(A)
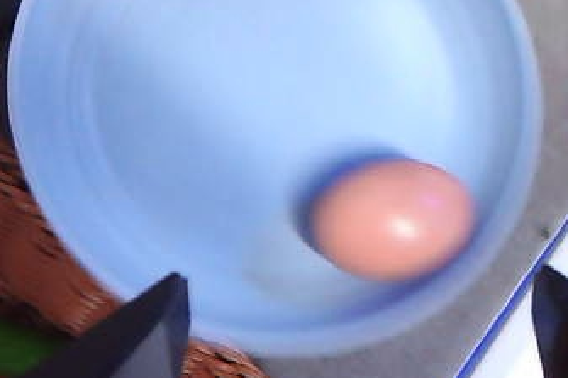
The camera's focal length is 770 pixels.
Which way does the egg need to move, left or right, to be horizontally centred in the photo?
Left.
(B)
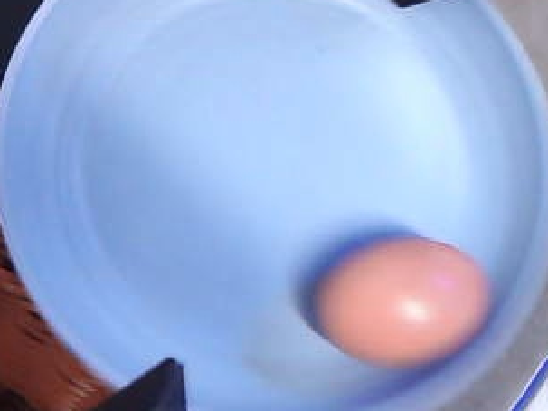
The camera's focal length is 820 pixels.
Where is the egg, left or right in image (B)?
Right.
